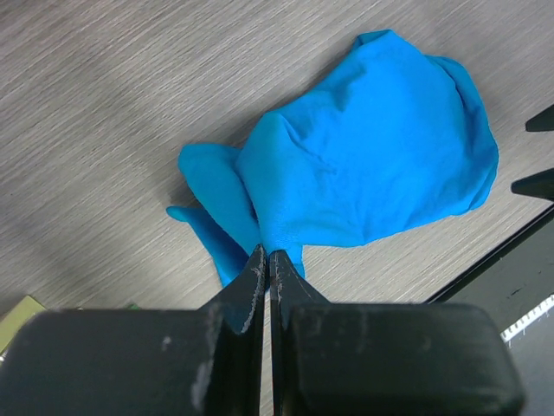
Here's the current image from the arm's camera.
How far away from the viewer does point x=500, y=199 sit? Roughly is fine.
422 mm
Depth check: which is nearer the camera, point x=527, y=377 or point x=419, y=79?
point x=419, y=79
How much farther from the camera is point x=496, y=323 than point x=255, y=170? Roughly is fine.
174 mm
